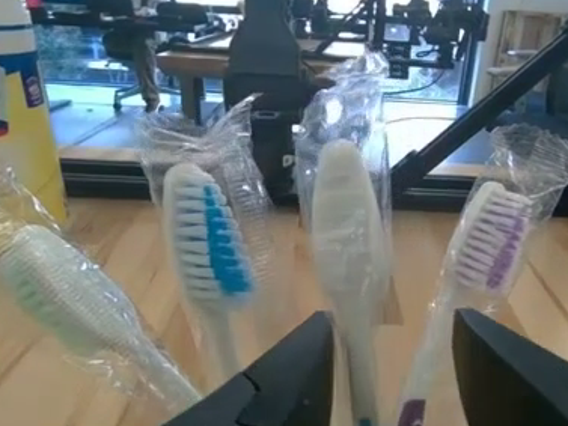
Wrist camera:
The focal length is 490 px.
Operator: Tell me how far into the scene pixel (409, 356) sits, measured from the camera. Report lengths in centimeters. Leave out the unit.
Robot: 31.5
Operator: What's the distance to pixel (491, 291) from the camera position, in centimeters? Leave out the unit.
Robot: 12.7
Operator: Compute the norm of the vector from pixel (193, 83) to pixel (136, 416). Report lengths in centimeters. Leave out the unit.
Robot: 171.6
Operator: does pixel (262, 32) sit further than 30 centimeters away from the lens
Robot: Yep
